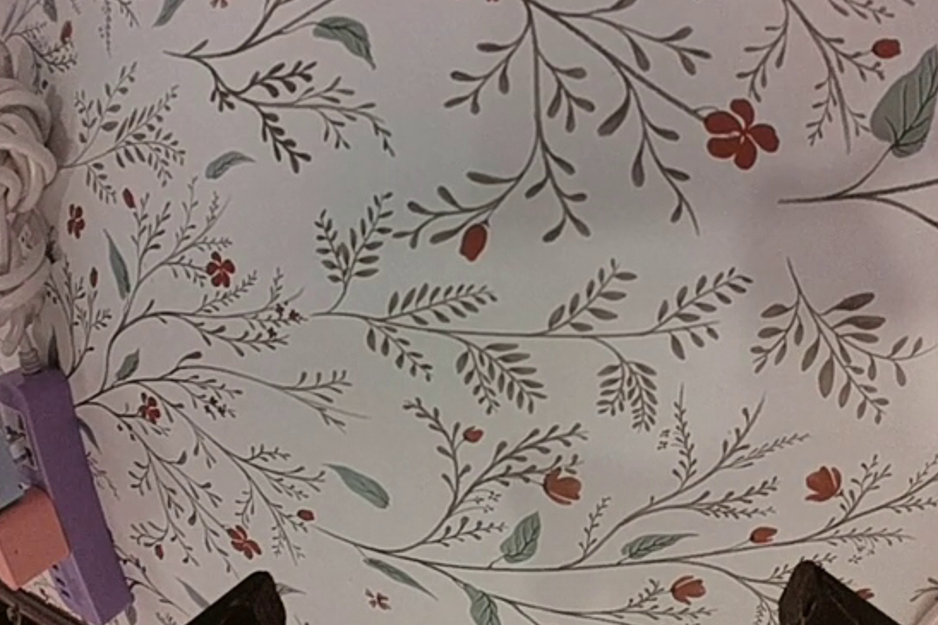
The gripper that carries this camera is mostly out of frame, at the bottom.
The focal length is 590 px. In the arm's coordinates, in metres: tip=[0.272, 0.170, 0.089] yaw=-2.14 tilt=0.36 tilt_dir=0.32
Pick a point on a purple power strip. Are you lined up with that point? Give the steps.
Purple power strip: at (90, 581)
Spot straight below the gripper: (607, 429)
Offset right in the picture ≈ -0.286 m
Offset up in the picture ≈ -0.132 m
Picture right, in the arm's axes = (cos(yaw), sin(yaw)) = (cos(-2.14), sin(-2.14)) = (-0.539, -0.842)
Picture up, in the arm's axes = (-sin(yaw), cos(yaw)) = (0.842, -0.539)
Move = offset right · picture right + offset up · picture up = -0.286 · (-0.539, -0.842) + (-0.132) · (0.842, -0.539) = (0.043, 0.312) m
Target = tip + move = (0.272, 0.170) + (0.043, 0.312) = (0.315, 0.482) m
Length of the move = √(0.043² + 0.312²) = 0.315 m
Lined up (within 0.02 m)? 0.315 ≥ 0.02, so no
